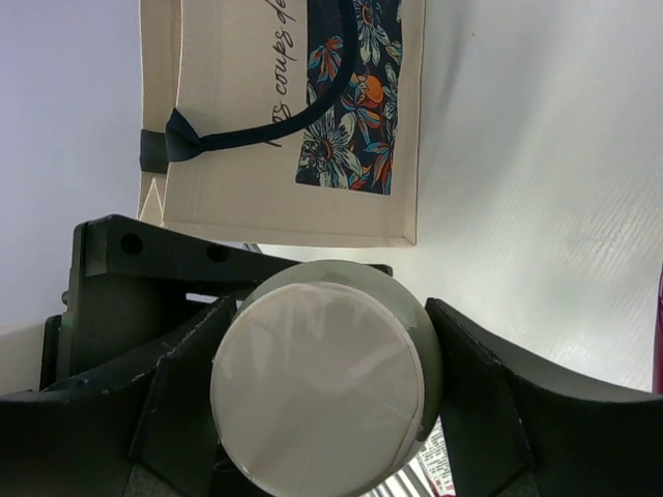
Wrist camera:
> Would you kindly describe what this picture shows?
A black gripper holds a rounded object with a pale, flat end above a whitish surface, where a beige fabric bag with a dark strap and a floral panel is lying.
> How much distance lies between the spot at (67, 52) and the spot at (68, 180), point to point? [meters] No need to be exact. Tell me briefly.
Just about 0.20 m.
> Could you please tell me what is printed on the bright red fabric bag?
The fabric bag is actually beige rather than bright red, and it has dark cursive lettering and a floral panel on it.
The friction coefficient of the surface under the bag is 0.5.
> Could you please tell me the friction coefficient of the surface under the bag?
The friction coefficient of that surface is 0.5.
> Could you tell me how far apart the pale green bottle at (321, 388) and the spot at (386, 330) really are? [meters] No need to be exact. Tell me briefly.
Just about 0.02 m.
